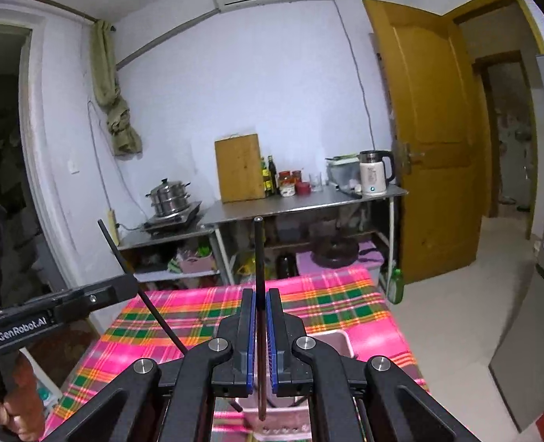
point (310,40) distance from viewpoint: 1352 millimetres
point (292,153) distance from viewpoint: 1618 millimetres
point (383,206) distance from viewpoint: 1505 millimetres
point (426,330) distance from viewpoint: 1096 millimetres
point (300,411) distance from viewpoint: 217 millimetres
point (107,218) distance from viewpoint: 1300 millimetres
